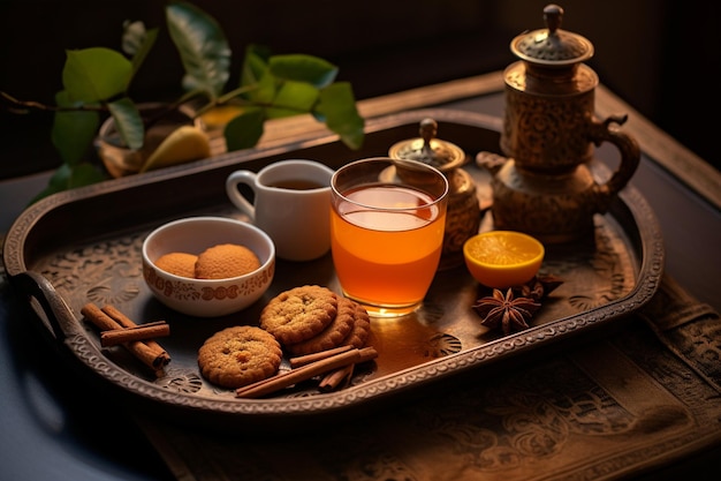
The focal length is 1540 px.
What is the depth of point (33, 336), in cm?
94.8
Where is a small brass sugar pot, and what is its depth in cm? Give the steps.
Position in the image: (456, 187)
Edges: (423, 119), (462, 263)
Span in pixels = sqrt((462 - 423)**2 + (263 - 119)**2) = 149 px
True span ~ 9.6 cm
Distance = focal length * true span / span in pixels = 1540 * 9.6 / 149 = 99.2 cm
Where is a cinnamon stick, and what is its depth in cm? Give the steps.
Position in the image: (306, 373)
Edges: (235, 395), (374, 350)
Span in pixels = sqrt((374 - 235)**2 + (395 - 350)**2) = 146 px
True span ~ 8.4 cm
Distance = focal length * true span / span in pixels = 1540 * 8.4 / 146 = 88.6 cm
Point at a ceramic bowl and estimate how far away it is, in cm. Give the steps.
Position in the image: (207, 288)
Edges: (143, 263), (274, 268)
Span in pixels = sqrt((274 - 143)**2 + (268 - 263)**2) = 131 px
True span ~ 8.1 cm
Distance = focal length * true span / span in pixels = 1540 * 8.1 / 131 = 95.2 cm
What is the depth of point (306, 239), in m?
1.006
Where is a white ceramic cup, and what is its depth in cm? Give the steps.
Position in the image: (288, 205)
Edges: (247, 170), (329, 248)
Span in pixels = sqrt((329 - 247)**2 + (248 - 170)**2) = 113 px
True span ~ 7.4 cm
Distance = focal length * true span / span in pixels = 1540 * 7.4 / 113 = 100.8 cm
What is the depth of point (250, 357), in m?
0.900
